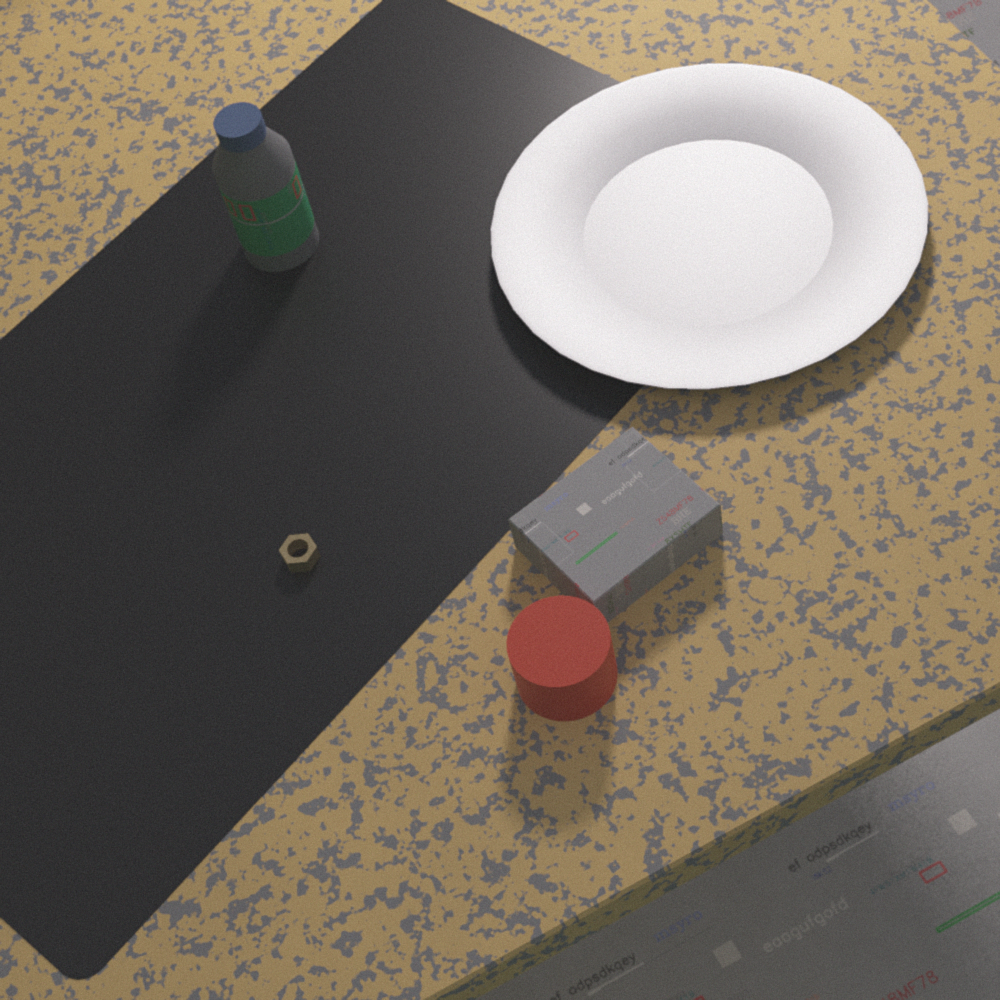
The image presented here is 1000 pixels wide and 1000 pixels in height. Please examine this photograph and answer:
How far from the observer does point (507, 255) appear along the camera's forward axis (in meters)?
1.164

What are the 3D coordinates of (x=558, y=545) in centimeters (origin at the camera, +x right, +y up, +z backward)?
(3.2, -2.5, -102.1)

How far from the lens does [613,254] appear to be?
1.167 m

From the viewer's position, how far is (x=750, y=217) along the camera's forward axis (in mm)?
1168

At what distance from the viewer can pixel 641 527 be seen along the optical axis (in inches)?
40.15

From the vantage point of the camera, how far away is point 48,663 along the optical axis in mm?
1062

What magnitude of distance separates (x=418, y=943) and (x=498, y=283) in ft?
1.417

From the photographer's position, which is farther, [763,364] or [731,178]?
[731,178]

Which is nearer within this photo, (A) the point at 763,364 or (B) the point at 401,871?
(B) the point at 401,871

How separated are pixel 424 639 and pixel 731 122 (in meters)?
0.415

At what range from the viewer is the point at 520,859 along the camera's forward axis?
0.953 meters

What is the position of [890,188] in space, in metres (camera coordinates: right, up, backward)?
(0.241, 0.192, -1.151)

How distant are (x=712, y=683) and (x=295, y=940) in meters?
0.255

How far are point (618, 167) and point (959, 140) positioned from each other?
217 millimetres

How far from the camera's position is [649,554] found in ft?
3.311

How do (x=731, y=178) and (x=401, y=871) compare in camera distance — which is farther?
(x=731, y=178)

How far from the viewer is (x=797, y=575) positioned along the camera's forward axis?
1022 mm

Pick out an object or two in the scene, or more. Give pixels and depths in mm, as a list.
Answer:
- cylinder (562, 658): 971 mm
- bottle (262, 190): 1147 mm
